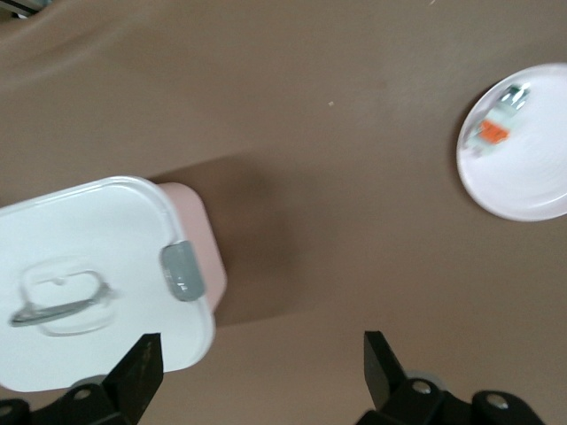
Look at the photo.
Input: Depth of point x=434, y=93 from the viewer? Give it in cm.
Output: Point x=434, y=93 sits about 44 centimeters away.
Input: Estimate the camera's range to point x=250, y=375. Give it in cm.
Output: It's 57 centimeters away.
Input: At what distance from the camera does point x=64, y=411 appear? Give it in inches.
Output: Approximately 4 inches.
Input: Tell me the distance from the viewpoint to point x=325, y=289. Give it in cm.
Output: Around 52 centimeters.
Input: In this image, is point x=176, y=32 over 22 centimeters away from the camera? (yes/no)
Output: yes
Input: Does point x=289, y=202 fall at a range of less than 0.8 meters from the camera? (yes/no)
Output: yes
